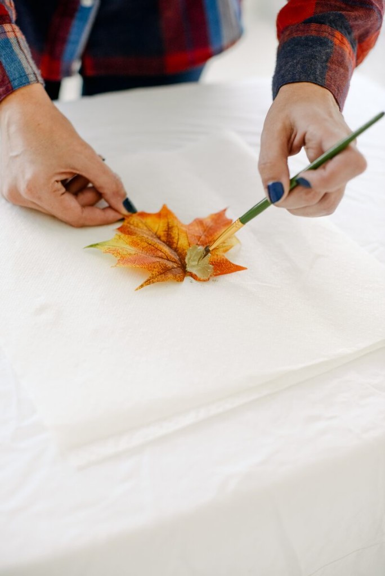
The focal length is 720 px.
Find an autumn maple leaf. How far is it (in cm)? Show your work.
Position in the image: (170, 246)
Edges: (88, 246), (234, 244)
Apparent size = sqrt((234 - 88)**2 + (246 - 244)**2) = 146 px
Actual size ~ 13.6 cm
Distance from the camera = focal length * actual size / apparent size = 720 * 13.6 / 146 = 67.1 cm
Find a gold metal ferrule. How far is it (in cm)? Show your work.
Position in the image: (227, 234)
Edges: (210, 248), (241, 221)
Apparent size = sqrt((241 - 210)**2 + (248 - 221)**2) = 41 px
Actual size ~ 3.8 cm
Distance from the camera = focal length * actual size / apparent size = 720 * 3.8 / 41 = 66.7 cm
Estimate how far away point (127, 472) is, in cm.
52.1
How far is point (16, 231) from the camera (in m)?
0.666
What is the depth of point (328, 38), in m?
0.686
